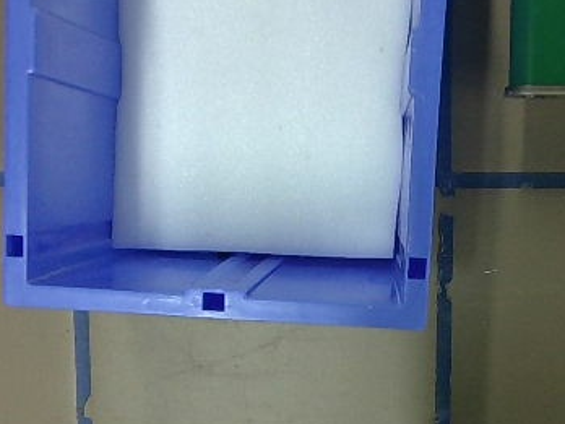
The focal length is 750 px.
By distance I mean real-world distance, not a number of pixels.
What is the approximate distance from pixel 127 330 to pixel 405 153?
0.739ft

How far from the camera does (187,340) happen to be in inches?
20.09

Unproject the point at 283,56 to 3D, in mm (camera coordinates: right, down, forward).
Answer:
(1, -93, 457)

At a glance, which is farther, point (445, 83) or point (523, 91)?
point (445, 83)

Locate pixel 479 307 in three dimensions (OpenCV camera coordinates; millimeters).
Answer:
(129, 63, 480)

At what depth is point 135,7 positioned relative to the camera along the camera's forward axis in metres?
0.47

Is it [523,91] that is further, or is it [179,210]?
[179,210]

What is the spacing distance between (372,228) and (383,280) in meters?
0.04

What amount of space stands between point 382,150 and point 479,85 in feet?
0.26

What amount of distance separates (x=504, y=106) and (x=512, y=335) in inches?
5.87

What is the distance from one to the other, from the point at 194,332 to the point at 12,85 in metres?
0.20

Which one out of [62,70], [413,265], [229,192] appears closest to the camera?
[413,265]

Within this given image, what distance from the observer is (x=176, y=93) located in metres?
0.47

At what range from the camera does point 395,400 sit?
492mm

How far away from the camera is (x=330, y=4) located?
0.45 m

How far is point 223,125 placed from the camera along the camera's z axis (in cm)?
46.4

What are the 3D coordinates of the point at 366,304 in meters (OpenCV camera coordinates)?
(0.040, 0.044, 0.356)

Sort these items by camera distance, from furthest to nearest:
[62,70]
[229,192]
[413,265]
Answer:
1. [229,192]
2. [62,70]
3. [413,265]

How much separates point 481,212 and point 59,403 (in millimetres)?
313

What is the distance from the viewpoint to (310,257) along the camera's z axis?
47.6cm

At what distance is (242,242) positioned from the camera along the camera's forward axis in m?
0.47

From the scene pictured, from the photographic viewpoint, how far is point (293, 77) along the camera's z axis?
457mm
